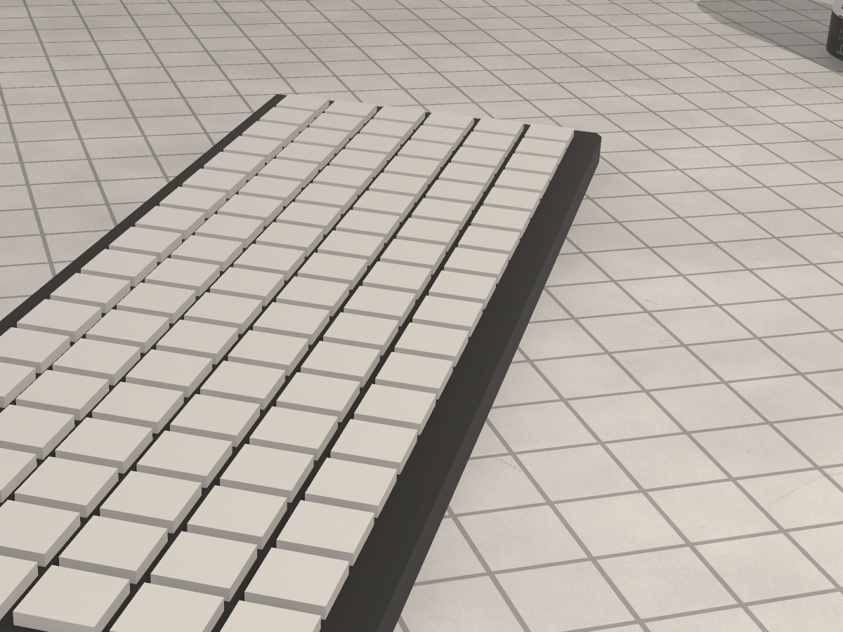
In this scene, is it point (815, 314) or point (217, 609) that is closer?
point (217, 609)

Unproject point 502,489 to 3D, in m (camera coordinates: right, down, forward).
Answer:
(0.019, 0.041, 0.366)

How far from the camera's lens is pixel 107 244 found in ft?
1.494

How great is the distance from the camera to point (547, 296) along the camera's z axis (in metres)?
0.472

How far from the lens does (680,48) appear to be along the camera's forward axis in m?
0.764

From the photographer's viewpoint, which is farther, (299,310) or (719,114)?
(719,114)

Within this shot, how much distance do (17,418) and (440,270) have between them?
14.4 centimetres

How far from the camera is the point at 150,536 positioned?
30.9 cm

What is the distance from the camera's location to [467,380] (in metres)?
0.386

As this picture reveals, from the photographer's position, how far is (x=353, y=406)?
14.58 inches

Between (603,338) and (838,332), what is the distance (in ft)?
0.238

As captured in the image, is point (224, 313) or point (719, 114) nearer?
point (224, 313)

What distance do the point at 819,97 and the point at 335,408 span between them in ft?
1.334

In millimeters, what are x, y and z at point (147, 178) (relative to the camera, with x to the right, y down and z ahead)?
(-98, -49, 551)

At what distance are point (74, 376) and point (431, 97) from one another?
1.063 ft

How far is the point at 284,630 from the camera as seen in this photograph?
28.2 centimetres

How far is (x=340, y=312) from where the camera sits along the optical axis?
41.2cm
